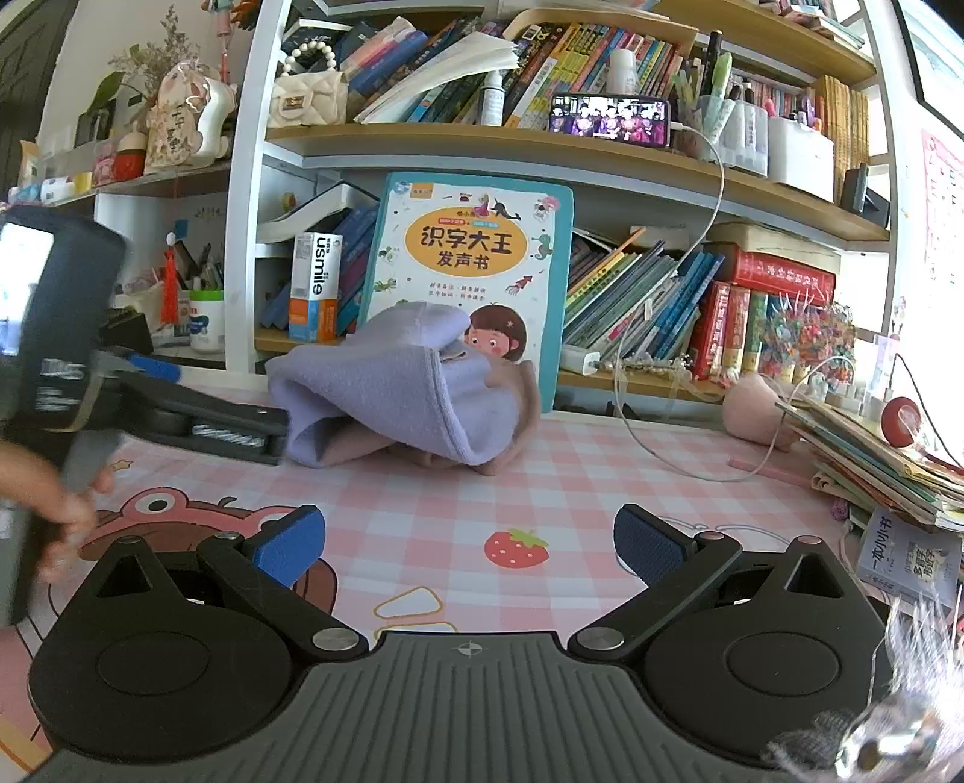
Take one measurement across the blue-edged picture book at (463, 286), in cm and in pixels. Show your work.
Physical span: about 24.0 cm
Endpoints: (366, 275), (564, 299)
Span in pixels = sqrt((564 - 366)^2 + (299 - 275)^2) = 199 px
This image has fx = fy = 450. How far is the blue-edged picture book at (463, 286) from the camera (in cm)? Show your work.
Depth = focal length * physical span / span in pixels = 450 * 24.0 / 199 = 54.3 cm
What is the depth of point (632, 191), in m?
0.547
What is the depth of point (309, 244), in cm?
52.3
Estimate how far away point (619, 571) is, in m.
0.234
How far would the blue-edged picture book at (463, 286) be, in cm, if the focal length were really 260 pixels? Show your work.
Depth = focal length * physical span / span in pixels = 260 * 24.0 / 199 = 31.4 cm
